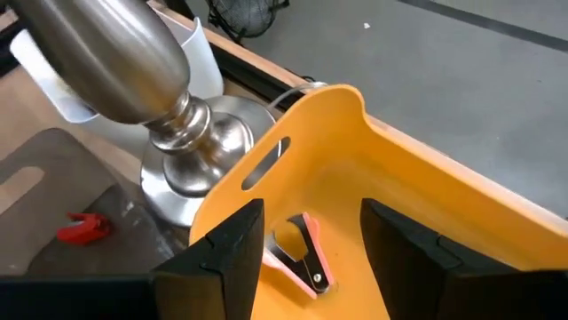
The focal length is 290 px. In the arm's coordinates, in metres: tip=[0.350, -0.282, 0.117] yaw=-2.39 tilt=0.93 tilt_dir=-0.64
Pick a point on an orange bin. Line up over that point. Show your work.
Orange bin: at (351, 160)
Where the gripper would land: (341, 269)
Gap right in the image ≈ 0.016 m
Gap up in the image ≈ 0.081 m
Image right, in the arm's axes = (cos(yaw), sin(yaw)) = (cos(-2.39), sin(-2.39)) = (-0.731, -0.683)
Image up, in the arm's axes = (-sin(yaw), cos(yaw)) = (0.683, -0.731)
Move = gap right * image right + gap up * image up = 0.016 * (-0.731, -0.683) + 0.081 * (0.683, -0.731) = (0.044, -0.070) m
New position = tip + move = (0.350, -0.282) + (0.044, -0.070) = (0.394, -0.352) m
Distance to move = sqrt(0.044^2 + (-0.070)^2) = 0.083 m
Lined up before the move (within 0.02 m)? 0.083 >= 0.02, so no
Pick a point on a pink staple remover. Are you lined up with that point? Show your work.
Pink staple remover: at (308, 271)
Where the gripper would land: (341, 269)
Gap right in the image ≈ -0.023 m
Gap up in the image ≈ -0.003 m
Image right, in the arm's axes = (cos(yaw), sin(yaw)) = (cos(-2.39), sin(-2.39)) = (-0.731, -0.683)
Image up, in the arm's axes = (-sin(yaw), cos(yaw)) = (0.683, -0.731)
Move = gap right * image right + gap up * image up = -0.023 * (-0.731, -0.683) + (-0.003) * (0.683, -0.731) = (0.015, 0.018) m
New position = tip + move = (0.350, -0.282) + (0.015, 0.018) = (0.365, -0.264) m
Distance to move = sqrt(0.015^2 + 0.018^2) = 0.023 m
Lined up (within 0.02 m)? 0.023 >= 0.02, so no
